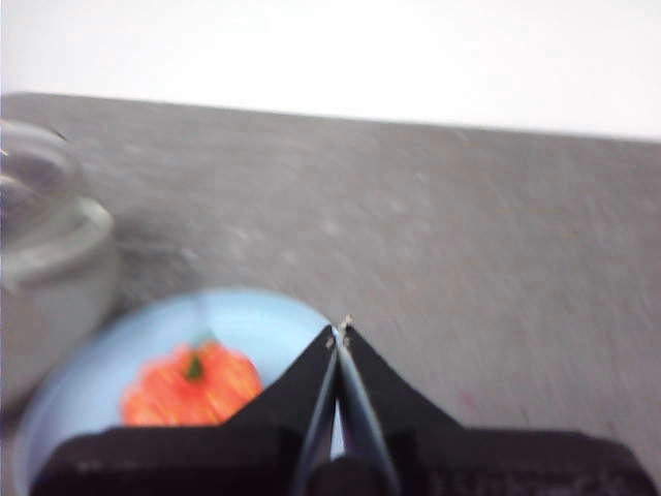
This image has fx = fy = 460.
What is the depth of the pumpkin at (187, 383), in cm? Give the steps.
Actual size ≈ 7.0 cm
Edge pixels: (135, 383), (259, 383)
Apparent size = 259 - 135 = 124 px
Depth = focal length * actual size / apparent size = 460 * 7.0 / 124 = 26.0 cm
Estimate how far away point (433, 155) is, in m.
0.633
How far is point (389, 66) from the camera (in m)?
0.712
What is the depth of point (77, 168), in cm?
32.2
